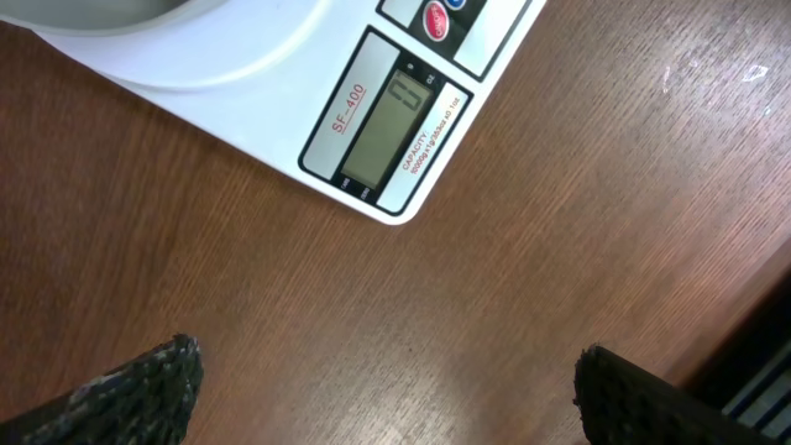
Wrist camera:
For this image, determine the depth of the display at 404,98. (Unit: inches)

approximately 7.0 inches

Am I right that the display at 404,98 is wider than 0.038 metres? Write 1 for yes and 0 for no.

0

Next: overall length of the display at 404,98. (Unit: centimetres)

approximately 5.1 centimetres

